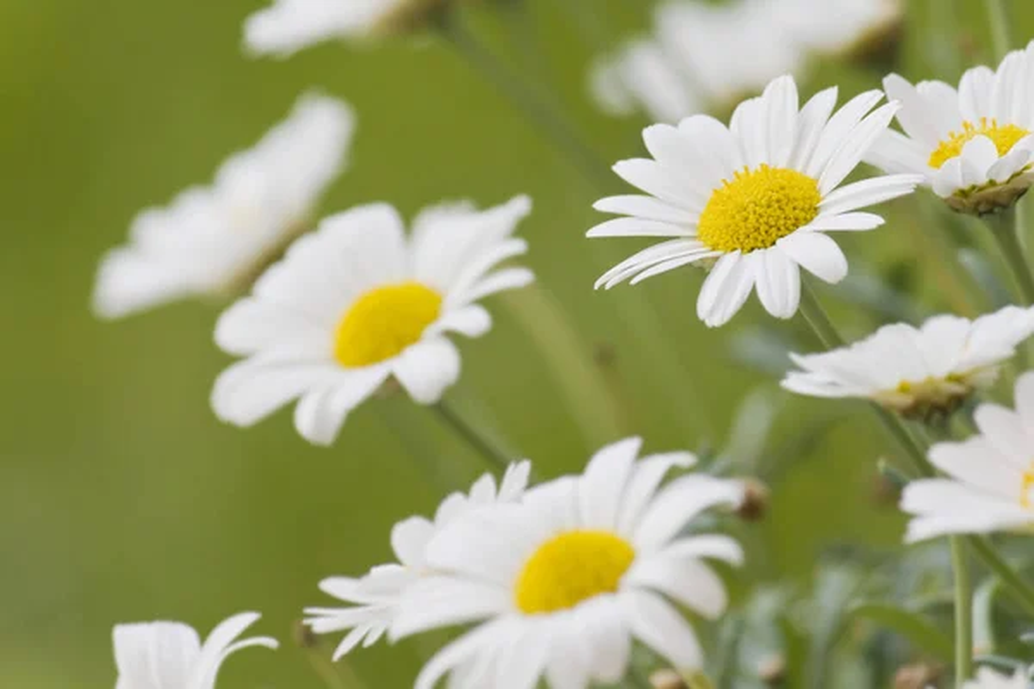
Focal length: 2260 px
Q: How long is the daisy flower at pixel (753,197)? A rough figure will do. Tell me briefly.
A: About 0.04 metres.
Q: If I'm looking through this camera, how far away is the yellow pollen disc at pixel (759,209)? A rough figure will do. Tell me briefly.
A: That's 0.26 metres.
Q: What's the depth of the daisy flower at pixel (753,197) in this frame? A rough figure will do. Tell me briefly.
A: Estimated at 0.26 metres.
